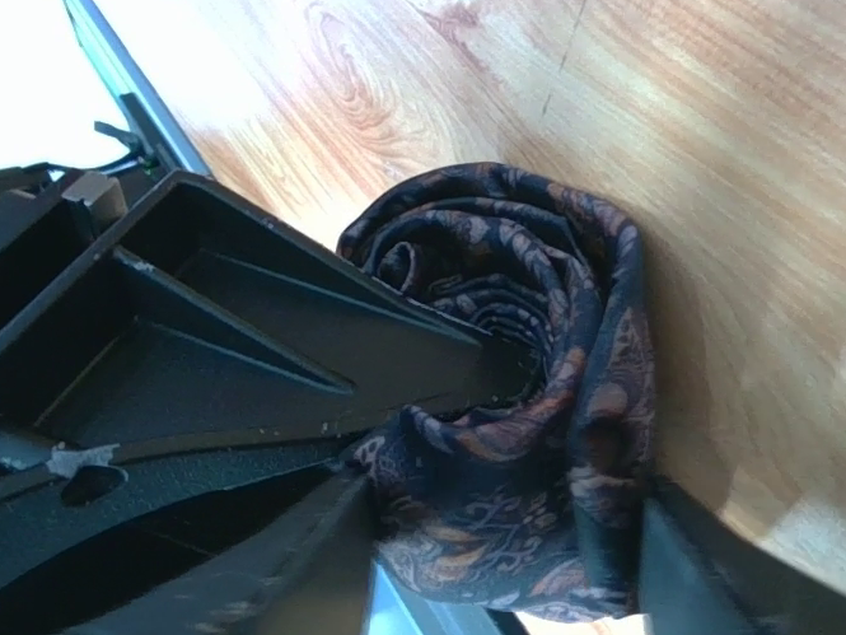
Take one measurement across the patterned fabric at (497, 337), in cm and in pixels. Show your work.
True size: about 8.5 cm
Endpoints: (485, 164), (518, 610)
Size in pixels = sqrt((518 - 485)^2 + (610 - 164)^2) = 447 px
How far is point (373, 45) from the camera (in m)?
0.204
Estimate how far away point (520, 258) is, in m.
0.150
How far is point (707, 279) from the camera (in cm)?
13.1
